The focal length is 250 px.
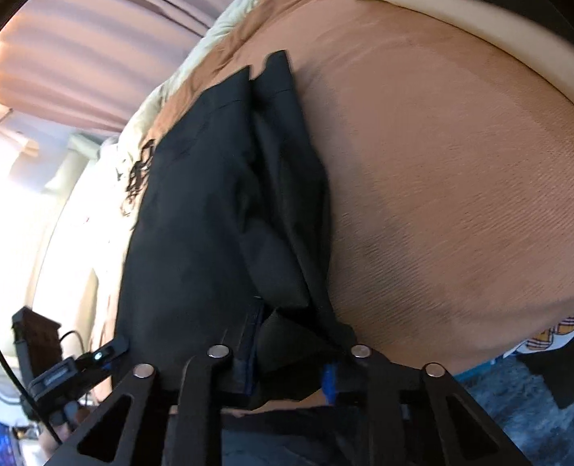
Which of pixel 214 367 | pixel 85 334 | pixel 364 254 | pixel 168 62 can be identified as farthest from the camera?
pixel 168 62

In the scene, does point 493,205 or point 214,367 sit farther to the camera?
point 493,205

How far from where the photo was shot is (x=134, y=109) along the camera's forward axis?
1401 millimetres

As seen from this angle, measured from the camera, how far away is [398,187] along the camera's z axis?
12.7 cm

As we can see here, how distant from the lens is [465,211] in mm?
99

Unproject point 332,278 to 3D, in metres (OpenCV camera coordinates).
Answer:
(0.026, 0.025, 0.137)

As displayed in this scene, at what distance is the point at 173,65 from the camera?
1.248 m

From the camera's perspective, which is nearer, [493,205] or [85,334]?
[493,205]

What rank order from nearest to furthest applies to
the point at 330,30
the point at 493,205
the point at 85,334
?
1. the point at 493,205
2. the point at 330,30
3. the point at 85,334

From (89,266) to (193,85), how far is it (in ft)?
3.621

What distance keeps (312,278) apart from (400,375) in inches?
2.44

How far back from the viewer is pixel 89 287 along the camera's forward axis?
1.016m

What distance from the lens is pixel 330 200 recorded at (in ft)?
0.510

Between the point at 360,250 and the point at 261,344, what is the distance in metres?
0.072

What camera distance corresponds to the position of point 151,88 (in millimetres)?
1332

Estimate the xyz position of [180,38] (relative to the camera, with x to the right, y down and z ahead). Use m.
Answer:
(-0.661, -1.232, 1.109)

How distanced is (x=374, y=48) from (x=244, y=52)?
0.487 m

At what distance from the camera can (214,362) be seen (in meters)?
0.070

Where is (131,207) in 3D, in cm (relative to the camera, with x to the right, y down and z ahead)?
(-63.3, -10.9, 87.5)

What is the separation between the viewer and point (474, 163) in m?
0.102

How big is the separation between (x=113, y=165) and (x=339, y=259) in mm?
1505

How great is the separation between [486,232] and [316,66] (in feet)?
0.780
